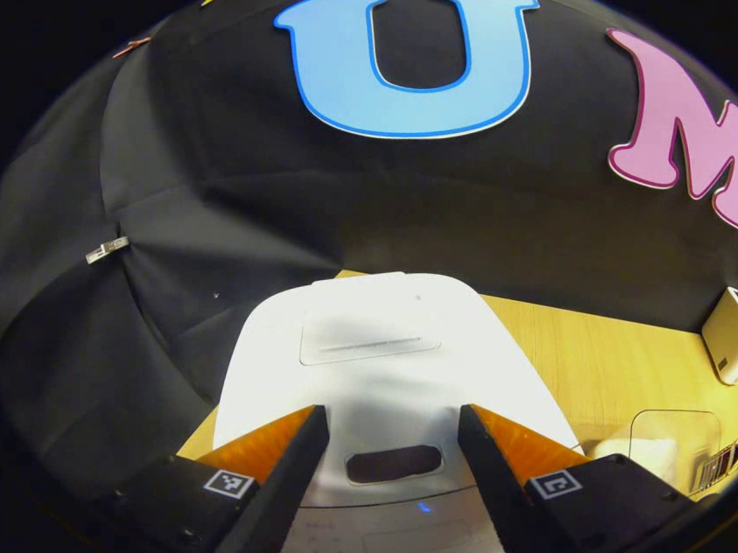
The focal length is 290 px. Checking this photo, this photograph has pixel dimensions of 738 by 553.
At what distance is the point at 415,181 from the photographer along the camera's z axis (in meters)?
0.371

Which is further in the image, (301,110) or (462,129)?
(301,110)

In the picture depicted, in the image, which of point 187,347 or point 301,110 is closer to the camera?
point 301,110

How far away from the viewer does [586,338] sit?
0.413 meters

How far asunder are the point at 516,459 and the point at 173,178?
2.299 feet

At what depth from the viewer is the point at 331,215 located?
47.5cm

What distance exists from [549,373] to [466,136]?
1.382 ft

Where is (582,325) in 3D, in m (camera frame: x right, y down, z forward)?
(0.433, 0.106, 0.442)

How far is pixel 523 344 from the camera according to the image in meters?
0.428

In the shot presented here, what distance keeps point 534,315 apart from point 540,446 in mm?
483

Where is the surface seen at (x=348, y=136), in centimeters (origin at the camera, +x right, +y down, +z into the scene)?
(-3.2, -22.0, 34.1)

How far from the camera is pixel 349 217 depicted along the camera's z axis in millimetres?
467

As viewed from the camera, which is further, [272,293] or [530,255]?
[272,293]

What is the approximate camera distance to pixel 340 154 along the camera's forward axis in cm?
36.9

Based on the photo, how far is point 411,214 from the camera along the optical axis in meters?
0.420

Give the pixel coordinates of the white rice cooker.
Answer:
(395, 360)

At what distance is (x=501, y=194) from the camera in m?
0.337

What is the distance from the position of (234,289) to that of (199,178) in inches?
12.24

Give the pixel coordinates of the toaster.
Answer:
(737,335)
